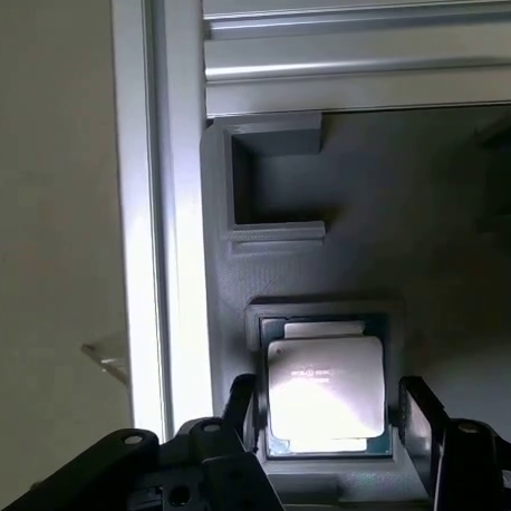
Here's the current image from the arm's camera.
For my lab report, what is the width of the cpu in centimeters?
Around 4.2 centimeters, I'd say.
Estimate the distance from the camera to the cpu. [centimeters]
About 15.8 centimeters.
How far is the grey holder from me, looking through this camera in centimeters?
Around 16.9 centimeters.
How much is the distance from the grey holder at pixel x=399, y=237 to the cpu at pixel x=326, y=394 in centimeters?
It's about 6.5 centimeters.
